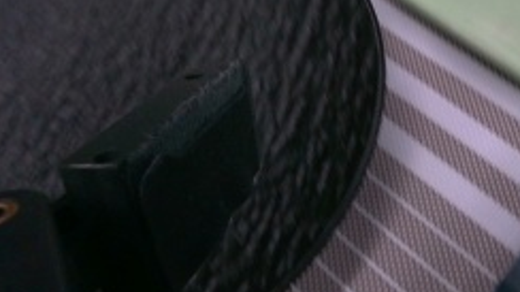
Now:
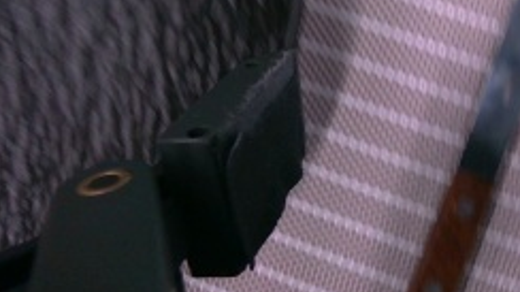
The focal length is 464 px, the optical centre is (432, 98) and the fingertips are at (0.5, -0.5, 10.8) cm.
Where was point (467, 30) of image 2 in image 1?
[472, 272]
